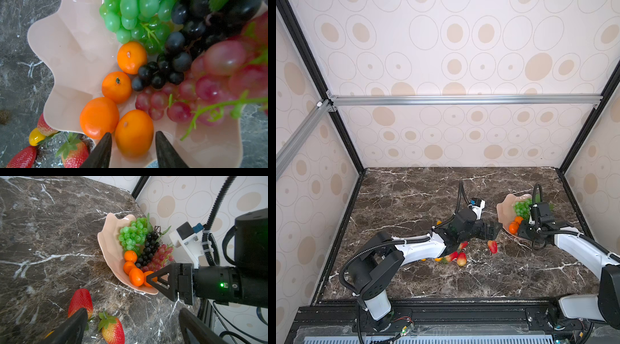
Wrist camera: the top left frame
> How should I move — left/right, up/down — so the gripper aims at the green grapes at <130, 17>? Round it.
Go 0 centimetres left and 10 centimetres up.
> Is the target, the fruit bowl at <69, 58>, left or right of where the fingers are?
The fruit bowl at <69, 58>? left.
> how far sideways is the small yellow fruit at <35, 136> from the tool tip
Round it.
It comes to 19 centimetres left.
